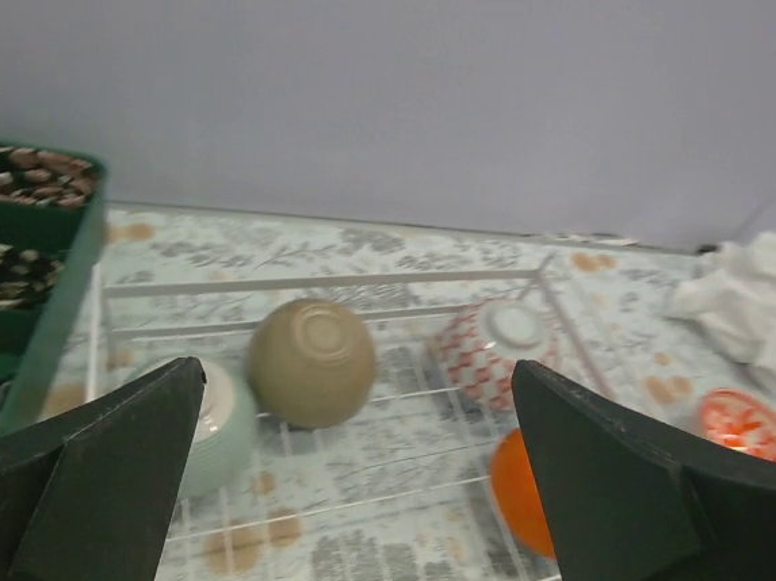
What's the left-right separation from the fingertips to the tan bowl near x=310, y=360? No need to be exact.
Left: 4 cm.

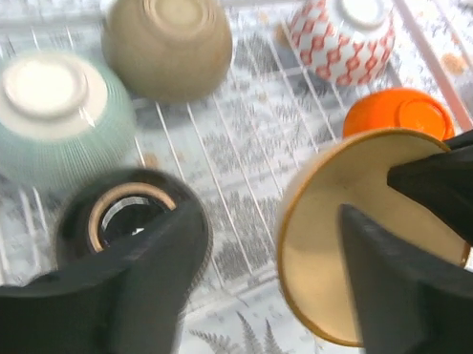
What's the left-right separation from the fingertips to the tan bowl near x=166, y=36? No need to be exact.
Left: 8 cm.

